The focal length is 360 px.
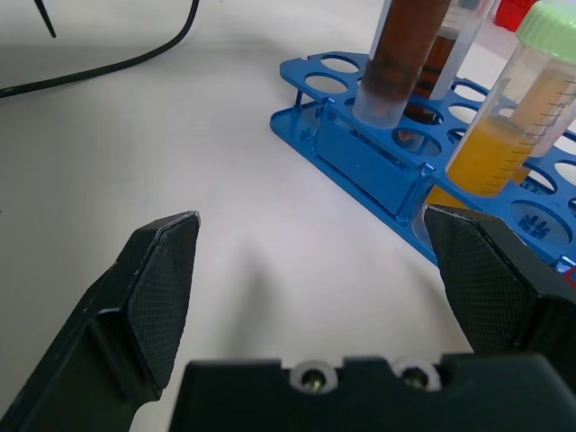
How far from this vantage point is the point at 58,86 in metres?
0.241

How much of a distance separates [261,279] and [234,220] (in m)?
0.038

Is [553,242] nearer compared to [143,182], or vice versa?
[553,242]

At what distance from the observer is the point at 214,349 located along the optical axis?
0.450 ft

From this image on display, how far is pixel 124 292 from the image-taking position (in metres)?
0.062

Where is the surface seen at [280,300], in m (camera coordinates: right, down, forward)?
(-0.002, 0.038, 0.158)

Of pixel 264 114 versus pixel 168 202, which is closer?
pixel 168 202

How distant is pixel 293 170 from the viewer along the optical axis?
225mm

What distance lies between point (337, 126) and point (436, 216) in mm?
124

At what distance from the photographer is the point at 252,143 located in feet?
0.777

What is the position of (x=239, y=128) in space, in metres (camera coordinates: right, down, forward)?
(-0.031, -0.060, 0.245)

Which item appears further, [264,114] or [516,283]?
[264,114]

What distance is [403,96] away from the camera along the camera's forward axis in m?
0.188

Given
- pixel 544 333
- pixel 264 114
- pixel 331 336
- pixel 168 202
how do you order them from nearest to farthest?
pixel 544 333, pixel 331 336, pixel 168 202, pixel 264 114

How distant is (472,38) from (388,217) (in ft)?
0.389

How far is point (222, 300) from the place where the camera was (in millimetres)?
152

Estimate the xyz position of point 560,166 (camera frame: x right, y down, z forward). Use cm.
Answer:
(17.4, -3.0, 22.3)

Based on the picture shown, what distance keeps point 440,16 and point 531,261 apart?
0.136 m

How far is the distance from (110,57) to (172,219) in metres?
0.251

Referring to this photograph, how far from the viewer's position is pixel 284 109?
10.32 inches

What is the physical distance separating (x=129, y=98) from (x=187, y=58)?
78 mm

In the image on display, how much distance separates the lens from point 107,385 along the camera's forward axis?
0.201 feet

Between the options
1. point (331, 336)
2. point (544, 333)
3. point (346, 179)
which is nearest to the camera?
point (544, 333)
